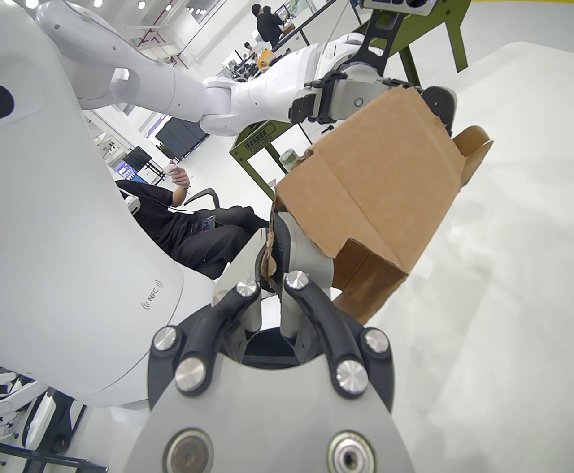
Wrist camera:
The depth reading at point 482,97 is 39.9 centimeters.
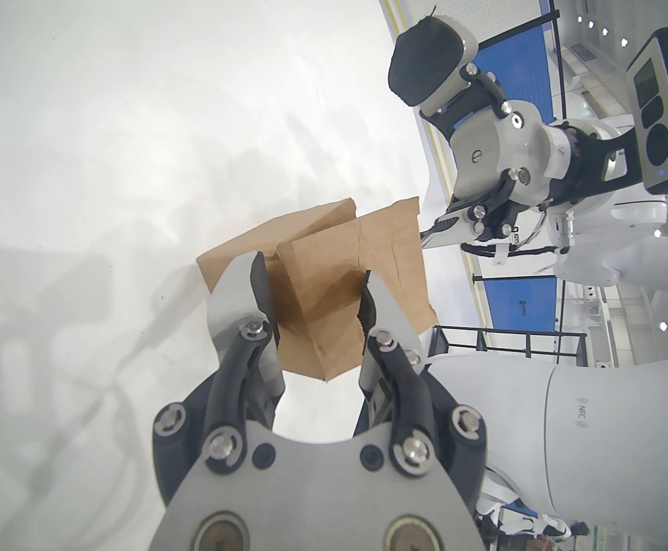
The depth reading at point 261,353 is 8.0 centimeters.
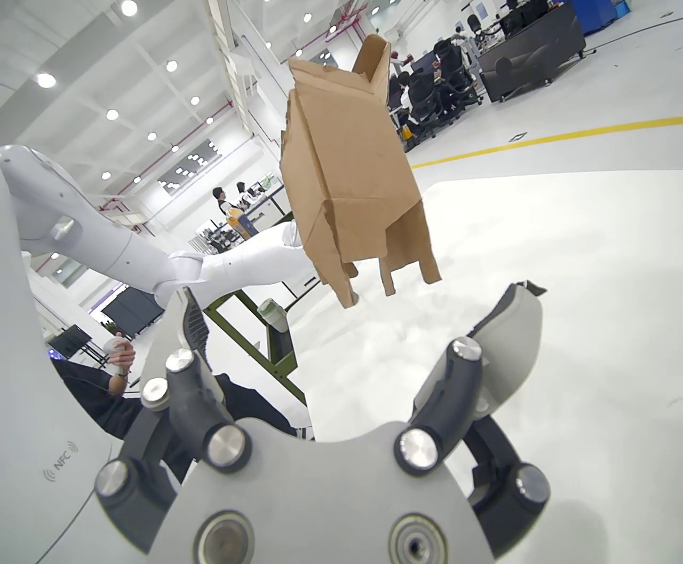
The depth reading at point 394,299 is 48.0 centimeters.
